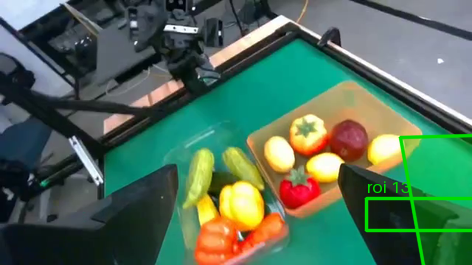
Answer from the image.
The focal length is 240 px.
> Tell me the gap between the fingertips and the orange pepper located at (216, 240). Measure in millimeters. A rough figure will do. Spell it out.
Two hundred eighty-two millimetres.
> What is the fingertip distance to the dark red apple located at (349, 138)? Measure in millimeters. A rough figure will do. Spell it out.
Three hundred fifty-eight millimetres.
